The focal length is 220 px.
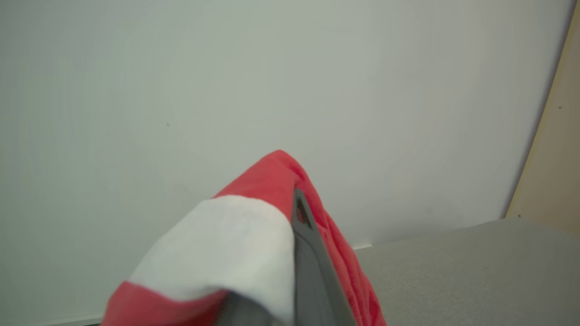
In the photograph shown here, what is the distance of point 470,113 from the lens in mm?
670

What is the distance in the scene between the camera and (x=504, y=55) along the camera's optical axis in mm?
623

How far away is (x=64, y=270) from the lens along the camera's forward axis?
531 millimetres

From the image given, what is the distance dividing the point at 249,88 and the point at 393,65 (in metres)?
0.377

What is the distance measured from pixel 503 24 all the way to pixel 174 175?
0.983m

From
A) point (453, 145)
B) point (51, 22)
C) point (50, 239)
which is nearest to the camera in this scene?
point (51, 22)

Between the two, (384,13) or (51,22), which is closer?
(51,22)

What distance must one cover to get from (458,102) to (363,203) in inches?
16.31

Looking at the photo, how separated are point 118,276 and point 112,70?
0.505m

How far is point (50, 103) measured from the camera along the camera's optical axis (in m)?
0.422

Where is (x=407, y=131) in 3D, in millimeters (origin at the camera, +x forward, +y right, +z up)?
(646, 345, 142)

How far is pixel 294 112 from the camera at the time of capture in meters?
0.552

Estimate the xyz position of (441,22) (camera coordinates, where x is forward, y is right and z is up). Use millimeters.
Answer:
(554, 393, 409)

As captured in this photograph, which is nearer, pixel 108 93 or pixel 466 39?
pixel 108 93

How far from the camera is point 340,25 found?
507mm

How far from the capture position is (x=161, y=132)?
493 millimetres

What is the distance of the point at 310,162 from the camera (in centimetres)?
60.7

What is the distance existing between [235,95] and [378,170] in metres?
0.451

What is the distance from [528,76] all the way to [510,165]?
0.296 m

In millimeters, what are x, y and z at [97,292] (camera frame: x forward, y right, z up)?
(571, -516, -302)

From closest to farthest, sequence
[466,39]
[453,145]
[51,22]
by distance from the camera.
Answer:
[51,22], [466,39], [453,145]

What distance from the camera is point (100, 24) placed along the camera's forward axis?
0.403 meters

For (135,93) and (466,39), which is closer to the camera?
(135,93)
